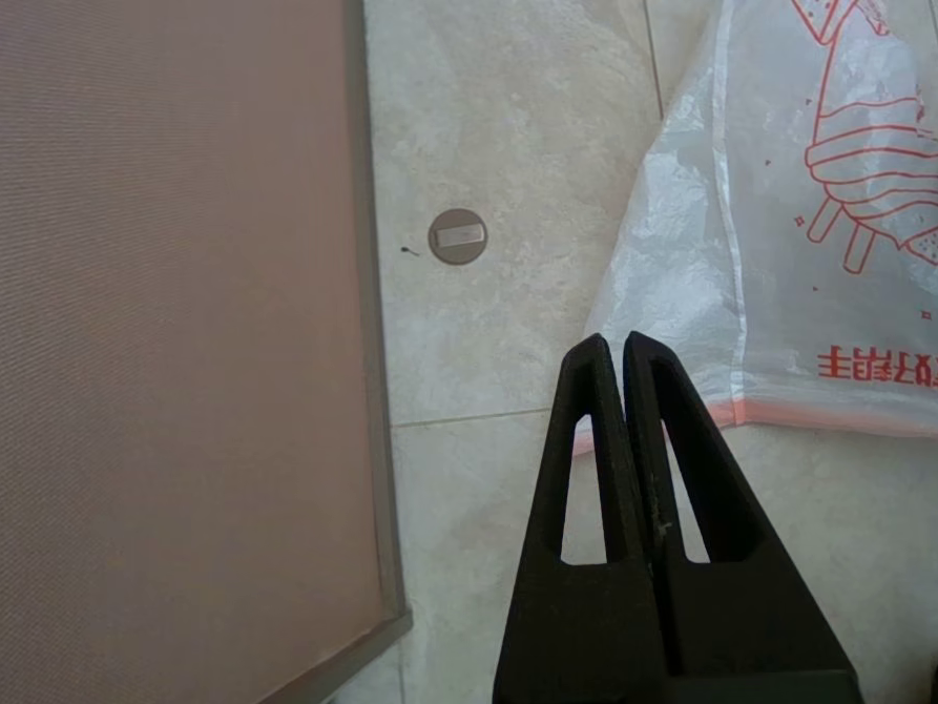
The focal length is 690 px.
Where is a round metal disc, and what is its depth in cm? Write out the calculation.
Location: (456, 229)
Opposite edges: (429, 236), (486, 236)
Size in the image = 486 − 429 = 57 px
Actual size ≈ 5.8 cm
Distance = focal length × actual size / size in the image = 690 × 5.8 / 57 = 70.2 cm
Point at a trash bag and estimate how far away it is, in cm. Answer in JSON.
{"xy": [787, 274], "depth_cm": 57.6}
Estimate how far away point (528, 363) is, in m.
0.670
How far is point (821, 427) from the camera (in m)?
0.607
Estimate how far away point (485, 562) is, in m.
0.631
